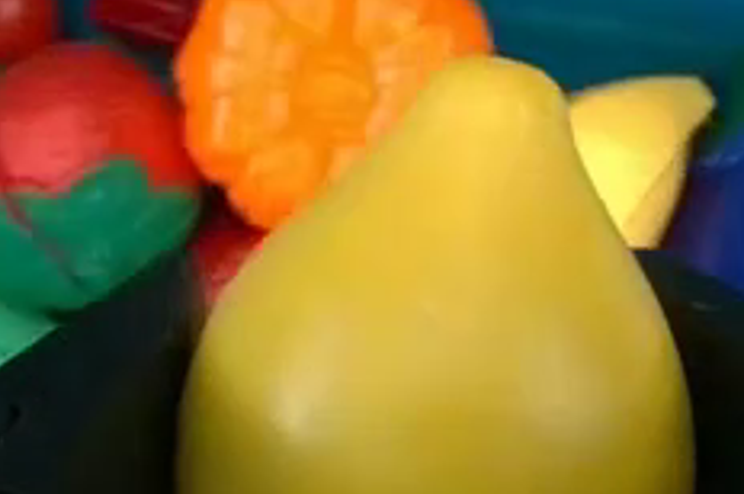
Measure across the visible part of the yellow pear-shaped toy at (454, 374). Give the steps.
Actual size ≈ 3.7 cm
Endpoints: (194, 363), (684, 384)
Size in pixels = √((684 - 194)² + (384 - 363)²) = 490 px
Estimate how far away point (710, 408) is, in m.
0.080
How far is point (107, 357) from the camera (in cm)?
8.0
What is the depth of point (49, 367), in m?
0.078
